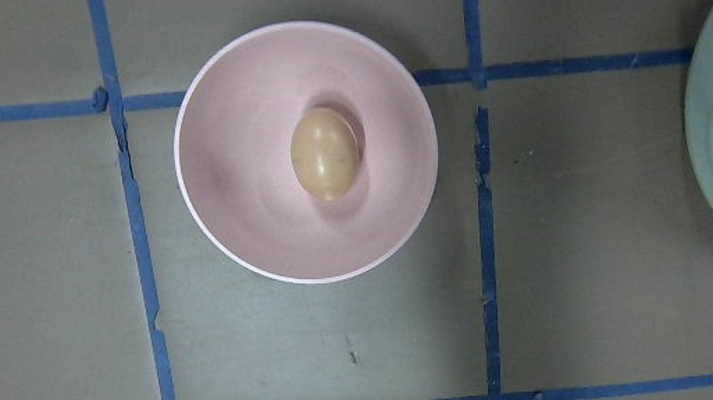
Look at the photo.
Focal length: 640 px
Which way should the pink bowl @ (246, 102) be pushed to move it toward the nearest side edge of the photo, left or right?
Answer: Left.
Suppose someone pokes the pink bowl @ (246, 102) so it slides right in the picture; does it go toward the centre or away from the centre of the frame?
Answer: Toward the centre.
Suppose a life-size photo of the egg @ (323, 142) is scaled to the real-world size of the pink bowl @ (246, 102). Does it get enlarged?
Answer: Yes.
